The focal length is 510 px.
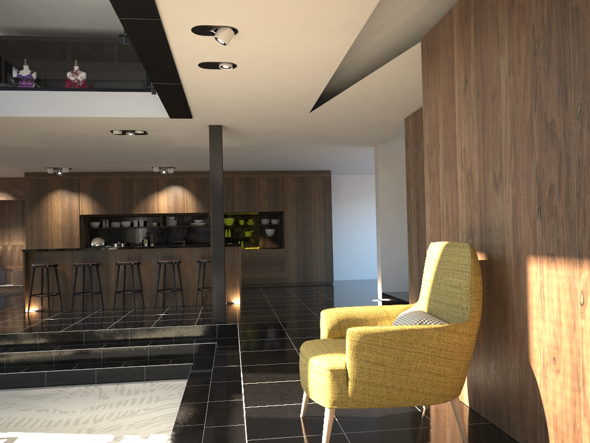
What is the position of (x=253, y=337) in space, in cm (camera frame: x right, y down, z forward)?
(-48, 125, 589)

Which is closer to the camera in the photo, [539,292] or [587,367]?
[587,367]

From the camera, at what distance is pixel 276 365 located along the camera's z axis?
4.56 meters

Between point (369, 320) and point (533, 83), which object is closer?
point (533, 83)

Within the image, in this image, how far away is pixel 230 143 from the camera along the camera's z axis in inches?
331

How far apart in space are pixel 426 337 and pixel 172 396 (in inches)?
146

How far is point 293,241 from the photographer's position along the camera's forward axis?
39.4 ft

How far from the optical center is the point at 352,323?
129 inches

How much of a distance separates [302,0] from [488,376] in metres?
2.65

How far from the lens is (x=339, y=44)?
4.14m

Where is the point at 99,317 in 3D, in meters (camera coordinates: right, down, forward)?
(-2.93, 1.33, 7.66)

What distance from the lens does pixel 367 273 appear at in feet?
43.0

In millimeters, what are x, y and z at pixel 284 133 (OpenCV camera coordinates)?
(-160, -1424, 7668)

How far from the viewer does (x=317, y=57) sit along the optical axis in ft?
14.5

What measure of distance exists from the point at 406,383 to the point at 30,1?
30.3 m

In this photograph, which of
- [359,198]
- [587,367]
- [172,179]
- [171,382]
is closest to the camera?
[587,367]

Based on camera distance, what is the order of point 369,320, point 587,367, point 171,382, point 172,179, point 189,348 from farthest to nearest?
point 172,179 > point 189,348 > point 171,382 > point 369,320 > point 587,367

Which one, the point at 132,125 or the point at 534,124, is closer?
the point at 534,124

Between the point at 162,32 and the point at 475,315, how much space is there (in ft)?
9.57

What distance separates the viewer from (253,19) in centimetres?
362

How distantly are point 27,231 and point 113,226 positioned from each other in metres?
1.78

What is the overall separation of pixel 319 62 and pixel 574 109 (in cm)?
266

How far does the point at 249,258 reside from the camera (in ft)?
38.9
